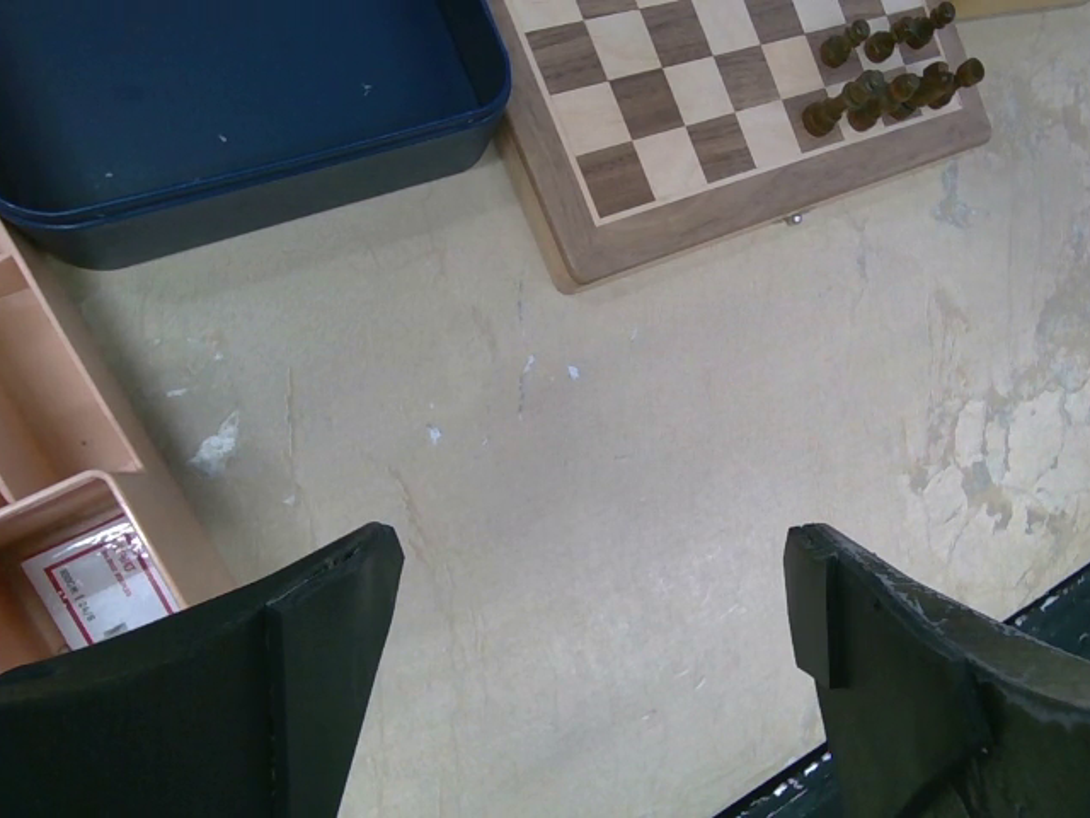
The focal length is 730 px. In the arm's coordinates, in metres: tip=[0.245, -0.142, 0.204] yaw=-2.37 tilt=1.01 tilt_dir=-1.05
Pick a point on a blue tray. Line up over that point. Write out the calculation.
Blue tray: at (169, 123)
Where the gripper would land: (456, 525)
Offset right in the image ≈ -0.122 m
Offset up in the image ≈ 0.160 m
Image right, in the arm's axes = (cos(yaw), sin(yaw)) = (cos(-2.37), sin(-2.37)) = (-0.717, -0.697)
Image up, in the arm's axes = (-sin(yaw), cos(yaw)) = (0.697, -0.717)
Move = offset right × image right + offset up × image up = -0.122 × (-0.717, -0.697) + 0.160 × (0.697, -0.717) = (0.199, -0.030) m
New position = tip + move = (0.245, -0.142) + (0.199, -0.030) = (0.444, -0.172) m
Distance to move = √(0.199² + (-0.030)²) = 0.201 m
Lined up already (within 0.02 m)? 0.201 ≥ 0.02, so no
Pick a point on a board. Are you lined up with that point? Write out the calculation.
Board: at (661, 152)
Where the gripper would land: (456, 525)
Offset right in the image ≈ 0.085 m
Offset up in the image ≈ 0.177 m
Image right, in the arm's axes = (cos(yaw), sin(yaw)) = (cos(-2.37), sin(-2.37)) = (-0.717, -0.697)
Image up, in the arm's axes = (-sin(yaw), cos(yaw)) = (0.697, -0.717)
Move = offset right × image right + offset up × image up = 0.085 × (-0.717, -0.697) + 0.177 × (0.697, -0.717) = (0.062, -0.186) m
New position = tip + move = (0.245, -0.142) + (0.062, -0.186) = (0.307, -0.328) m
Distance to move = √(0.062² + (-0.186)²) = 0.196 m
Lined up (within 0.02 m)? 0.196 ≥ 0.02, so no
